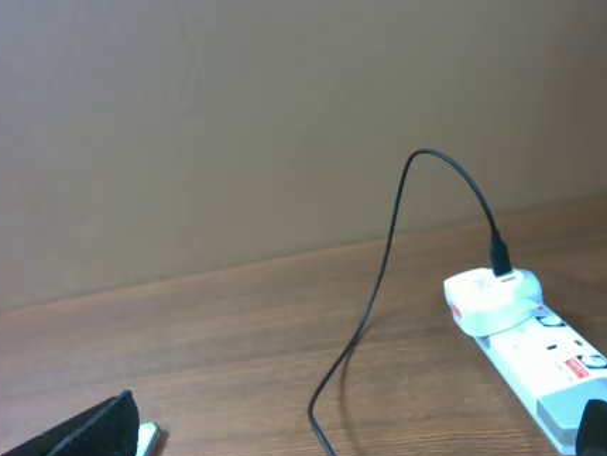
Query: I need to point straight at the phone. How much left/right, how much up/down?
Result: left 17 cm, then down 22 cm
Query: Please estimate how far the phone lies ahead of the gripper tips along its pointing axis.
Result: 20 cm
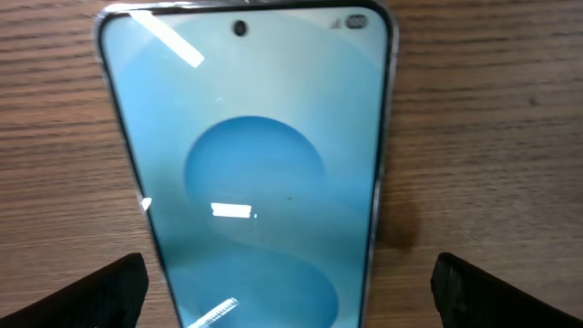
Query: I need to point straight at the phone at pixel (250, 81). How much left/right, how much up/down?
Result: left 1 cm, then up 6 cm
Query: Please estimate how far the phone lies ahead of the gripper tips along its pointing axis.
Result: 1 cm
